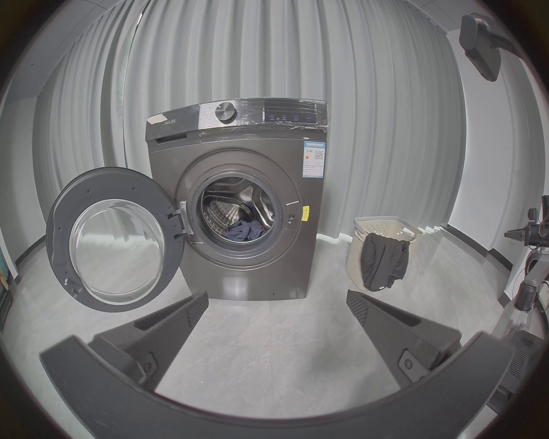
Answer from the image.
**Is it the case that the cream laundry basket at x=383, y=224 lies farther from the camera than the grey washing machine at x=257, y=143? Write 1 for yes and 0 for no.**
1

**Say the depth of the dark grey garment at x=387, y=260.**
Its depth is about 55.2 cm.

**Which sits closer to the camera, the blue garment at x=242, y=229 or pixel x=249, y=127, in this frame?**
pixel x=249, y=127

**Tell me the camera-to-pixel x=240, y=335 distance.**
It's about 52.5 cm away.

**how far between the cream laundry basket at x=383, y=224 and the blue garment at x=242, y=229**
That's roughly 85.3 cm.

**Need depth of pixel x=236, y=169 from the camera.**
About 43.7 cm from the camera.

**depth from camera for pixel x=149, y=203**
Looks like 36.0 cm.

